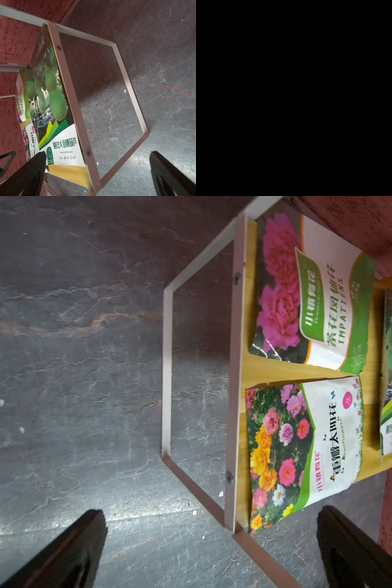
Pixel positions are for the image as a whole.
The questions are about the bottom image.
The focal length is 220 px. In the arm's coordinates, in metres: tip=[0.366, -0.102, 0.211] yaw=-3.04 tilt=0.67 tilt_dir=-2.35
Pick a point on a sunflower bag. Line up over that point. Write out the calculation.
Sunflower bag: at (307, 442)
Going straight down, the gripper lands at: (123, 429)
Offset right in the picture ~ 0.115 m
Offset up in the picture ~ 0.005 m (as if seen from straight overhead; perspective puts the point's pixel below the landing spot)
Picture right, in the arm's axes = (cos(yaw), sin(yaw)) = (cos(-3.04), sin(-3.04)) = (-0.995, -0.101)
Picture up, in the arm's axes = (-sin(yaw), cos(yaw)) = (0.101, -0.995)
Move = offset right * picture right + offset up * picture up = 0.115 * (-0.995, -0.101) + 0.005 * (0.101, -0.995) = (-0.114, -0.017) m
Target = tip + move = (0.366, -0.102) + (-0.114, -0.017) = (0.252, -0.119) m
Distance to move = sqrt((-0.114)**2 + (-0.017)**2) = 0.115 m
Lined up already (within 0.02 m)? 0.115 >= 0.02, so no
